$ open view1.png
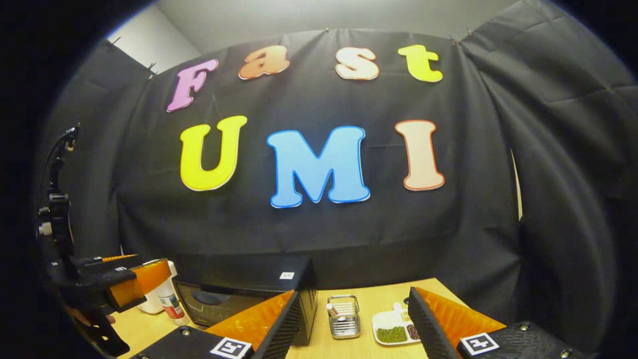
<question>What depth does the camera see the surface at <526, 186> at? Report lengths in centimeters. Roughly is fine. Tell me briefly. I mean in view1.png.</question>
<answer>52 cm or so.</answer>
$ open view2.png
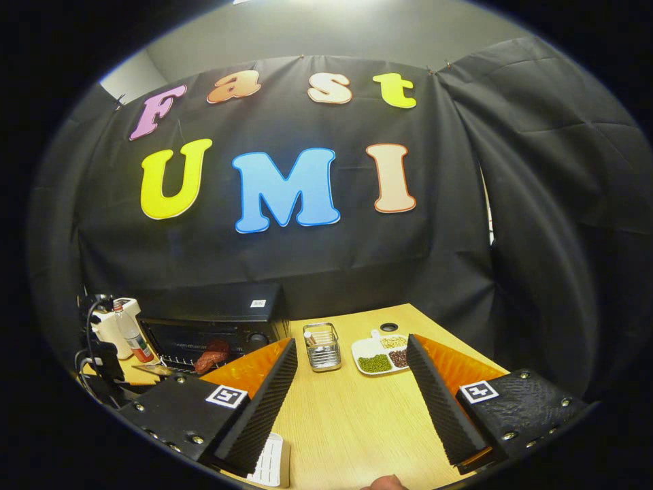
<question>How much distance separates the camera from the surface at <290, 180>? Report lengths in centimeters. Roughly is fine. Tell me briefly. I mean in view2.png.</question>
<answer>About 67 cm.</answer>
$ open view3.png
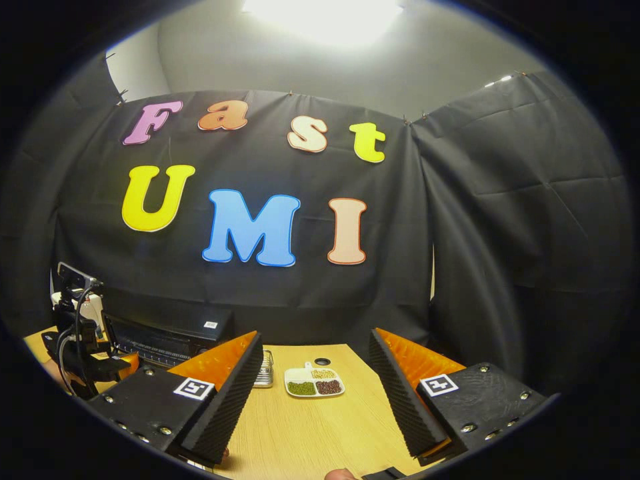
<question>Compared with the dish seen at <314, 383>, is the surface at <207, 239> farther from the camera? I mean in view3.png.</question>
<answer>Yep.</answer>
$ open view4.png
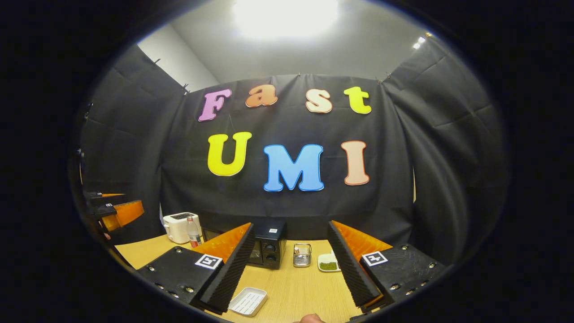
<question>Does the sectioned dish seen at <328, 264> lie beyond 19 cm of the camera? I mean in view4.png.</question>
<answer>Yep.</answer>
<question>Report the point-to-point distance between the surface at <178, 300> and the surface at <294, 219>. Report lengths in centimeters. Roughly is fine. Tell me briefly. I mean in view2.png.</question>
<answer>Roughly 44 cm.</answer>
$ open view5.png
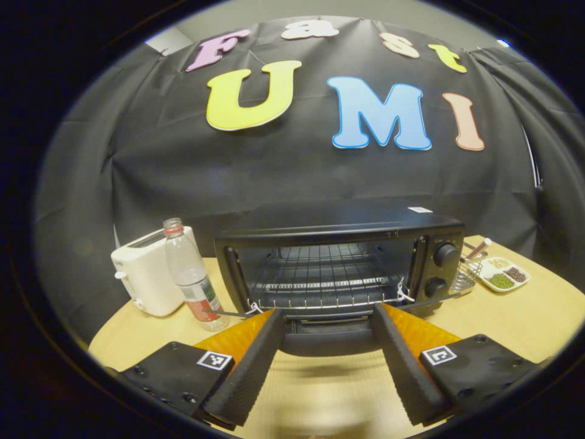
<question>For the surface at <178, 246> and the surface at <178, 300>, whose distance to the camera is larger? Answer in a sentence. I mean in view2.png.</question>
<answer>I think the surface at <178, 246>.</answer>
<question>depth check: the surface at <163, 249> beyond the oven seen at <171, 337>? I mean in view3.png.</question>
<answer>Yep.</answer>
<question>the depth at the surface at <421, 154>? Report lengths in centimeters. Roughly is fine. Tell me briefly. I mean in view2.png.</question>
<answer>Depth: 72 cm.</answer>
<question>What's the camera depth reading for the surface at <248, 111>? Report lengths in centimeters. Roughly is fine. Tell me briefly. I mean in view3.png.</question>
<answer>Around 79 cm.</answer>
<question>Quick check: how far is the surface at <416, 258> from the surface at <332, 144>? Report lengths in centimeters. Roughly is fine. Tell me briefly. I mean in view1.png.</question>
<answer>54 cm or so.</answer>
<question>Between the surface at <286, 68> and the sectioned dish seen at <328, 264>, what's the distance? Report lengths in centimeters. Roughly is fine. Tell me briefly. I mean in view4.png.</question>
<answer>About 267 cm, straight-line.</answer>
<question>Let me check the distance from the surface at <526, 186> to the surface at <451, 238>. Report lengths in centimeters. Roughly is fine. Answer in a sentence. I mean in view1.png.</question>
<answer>They're about 39 cm apart.</answer>
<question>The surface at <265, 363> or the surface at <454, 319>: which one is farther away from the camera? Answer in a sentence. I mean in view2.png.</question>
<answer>The surface at <454, 319> is the farther one.</answer>
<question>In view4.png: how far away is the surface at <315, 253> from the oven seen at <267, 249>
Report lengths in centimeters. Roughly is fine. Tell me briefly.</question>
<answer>29 cm or so.</answer>
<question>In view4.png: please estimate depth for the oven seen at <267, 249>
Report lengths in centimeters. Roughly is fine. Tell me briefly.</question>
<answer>Somewhere near 42 cm.</answer>
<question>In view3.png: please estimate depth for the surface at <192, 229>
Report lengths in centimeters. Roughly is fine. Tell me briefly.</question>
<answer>Looks like 69 cm.</answer>
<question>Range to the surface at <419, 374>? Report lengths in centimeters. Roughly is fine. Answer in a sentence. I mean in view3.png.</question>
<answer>The surface at <419, 374> sits about 8 cm away.</answer>
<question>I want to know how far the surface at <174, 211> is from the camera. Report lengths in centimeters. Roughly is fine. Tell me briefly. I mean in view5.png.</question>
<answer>Roughly 60 cm from the viewpoint.</answer>
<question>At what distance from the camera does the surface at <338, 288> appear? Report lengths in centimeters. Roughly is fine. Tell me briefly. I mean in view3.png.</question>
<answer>Looks like 80 cm.</answer>
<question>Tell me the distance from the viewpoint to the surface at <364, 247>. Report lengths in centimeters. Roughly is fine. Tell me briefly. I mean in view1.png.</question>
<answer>68 cm or so.</answer>
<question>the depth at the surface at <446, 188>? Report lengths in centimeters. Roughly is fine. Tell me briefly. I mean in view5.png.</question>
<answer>53 cm or so.</answer>
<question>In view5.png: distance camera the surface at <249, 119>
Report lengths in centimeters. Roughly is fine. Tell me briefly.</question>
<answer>54 cm.</answer>
